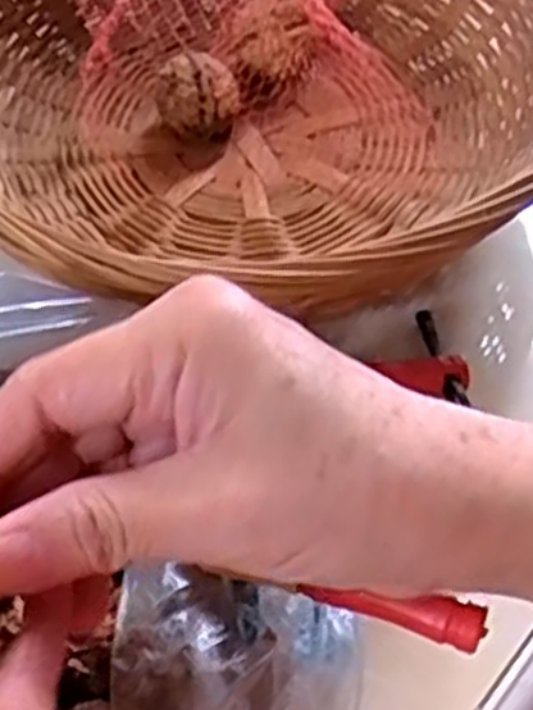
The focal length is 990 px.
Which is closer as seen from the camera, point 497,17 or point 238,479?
point 238,479

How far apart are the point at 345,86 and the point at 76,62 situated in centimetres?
11.9

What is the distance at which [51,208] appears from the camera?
15.64 inches

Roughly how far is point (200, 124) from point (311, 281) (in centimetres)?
15.1

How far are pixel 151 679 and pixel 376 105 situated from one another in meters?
0.265

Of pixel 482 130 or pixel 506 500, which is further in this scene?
pixel 482 130

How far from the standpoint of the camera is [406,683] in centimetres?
28.3

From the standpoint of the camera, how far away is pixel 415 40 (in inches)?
17.94

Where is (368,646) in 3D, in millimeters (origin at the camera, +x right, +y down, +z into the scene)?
(29, 85, 280)

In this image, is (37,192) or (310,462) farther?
(37,192)

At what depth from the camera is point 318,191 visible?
40.5cm

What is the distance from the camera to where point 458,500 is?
8.00 inches

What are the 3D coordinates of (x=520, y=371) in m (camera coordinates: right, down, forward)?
(0.090, 0.007, 0.356)

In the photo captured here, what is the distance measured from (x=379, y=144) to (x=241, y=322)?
0.754ft

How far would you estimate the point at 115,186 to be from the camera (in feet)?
1.338

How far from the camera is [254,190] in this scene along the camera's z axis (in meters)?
0.407

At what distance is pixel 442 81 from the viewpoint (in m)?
0.439

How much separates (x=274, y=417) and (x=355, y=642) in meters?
0.105

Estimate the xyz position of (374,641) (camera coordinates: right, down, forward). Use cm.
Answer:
(3.2, 8.4, 28.3)

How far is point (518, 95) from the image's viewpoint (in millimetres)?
411
